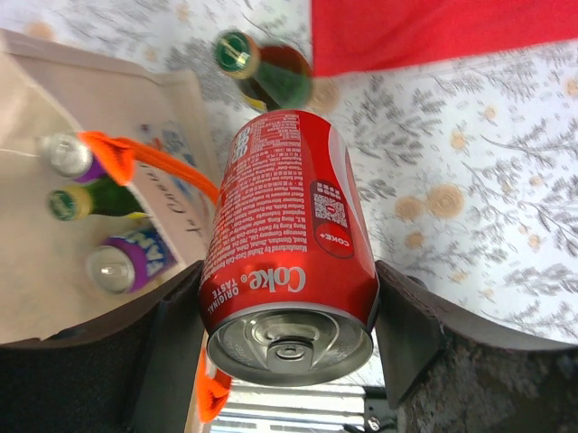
1. Let me know the depth of the spot at pixel [461, 354]. In millimetres, please.
About 65 mm
2. Say the depth of the spot at pixel [277, 74]. In millimetres, please.
About 281 mm
3. The spot at pixel [135, 40] or the spot at pixel [226, 370]: which one is farther away from the camera?
The spot at pixel [135, 40]
